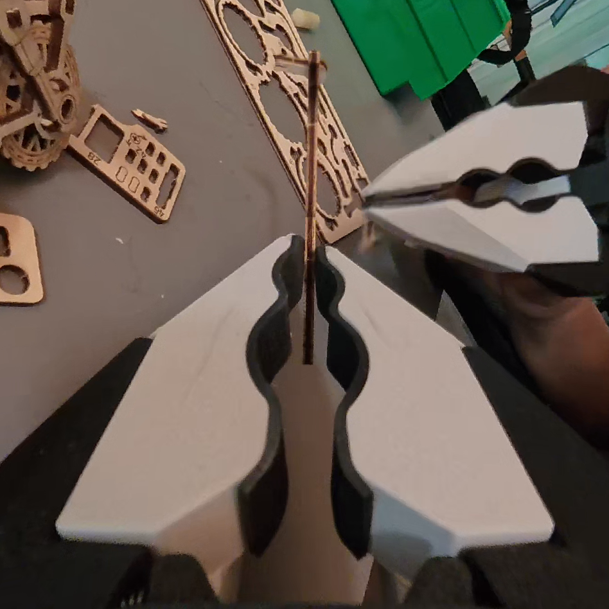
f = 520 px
depth from camera for point (437, 257)
Answer:
360 mm
Check which of point (543, 209) and point (447, 119) is farther from the camera.
Answer:
point (447, 119)
Relative to point (585, 453), how far back does point (600, 79) sit?
Answer:
125 mm
I'm wondering how far point (437, 257) is from point (600, 79).
Answer:
172 mm
Find the depth of point (383, 576).
Answer:
197 mm
I want to know how far point (474, 298) is from the camera.
Answer:
359 mm
Could you work out the distance between point (383, 576) and point (585, 453)?
Answer:
147 mm
If you stretched a string from point (543, 209) straight to point (474, 298), how long would it be?
Answer:
179 mm
